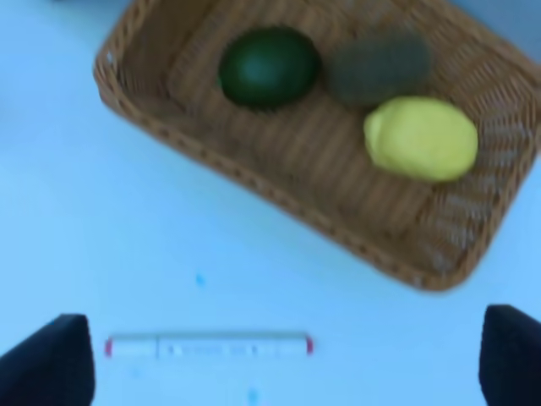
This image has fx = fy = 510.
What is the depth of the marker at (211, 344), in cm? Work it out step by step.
Actual size ~ 16.4 cm
Edges: (105, 346), (313, 344)
Apparent size = sqrt((313 - 105)**2 + (346 - 344)**2) = 208 px
Distance from the camera = focal length * actual size / apparent size = 510 * 16.4 / 208 = 40.2 cm
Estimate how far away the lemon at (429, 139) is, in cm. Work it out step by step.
Actual size ~ 8.3 cm
Edges: (364, 123), (476, 151)
Apparent size = sqrt((476 - 364)**2 + (151 - 123)**2) = 115 px
Distance from the camera = focal length * actual size / apparent size = 510 * 8.3 / 115 = 36.8 cm
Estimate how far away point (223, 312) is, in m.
0.405
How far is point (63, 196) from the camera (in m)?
0.376
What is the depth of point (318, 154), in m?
0.417
